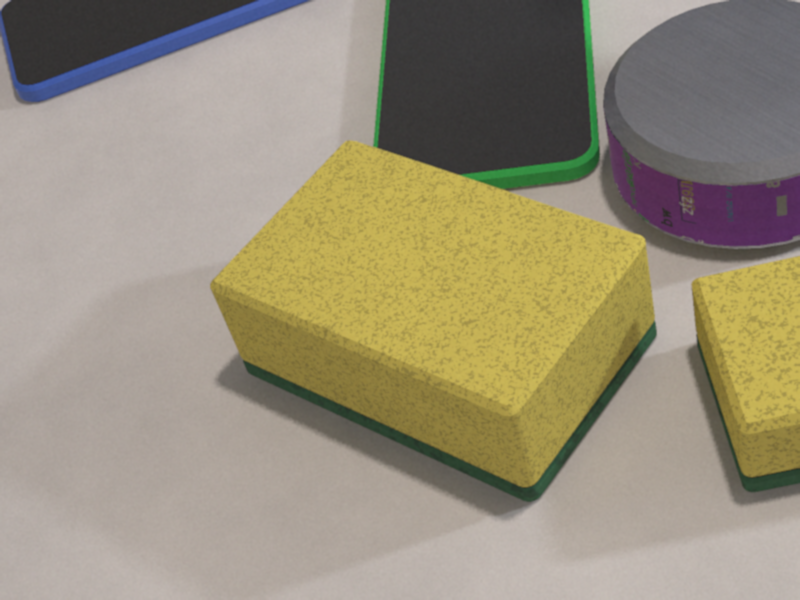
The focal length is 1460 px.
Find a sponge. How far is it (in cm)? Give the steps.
Pixel: (442, 313)
Edge pixels: (267, 222), (619, 385)
Size in pixels = √((619 − 267)² + (385 − 222)²) = 388 px
Physical size ≈ 11.3 cm
Depth = focal length × physical size / size in pixels = 1460 × 11.3 / 388 = 42.5 cm
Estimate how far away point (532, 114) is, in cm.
49.0
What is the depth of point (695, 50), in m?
0.45
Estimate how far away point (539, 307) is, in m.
0.39
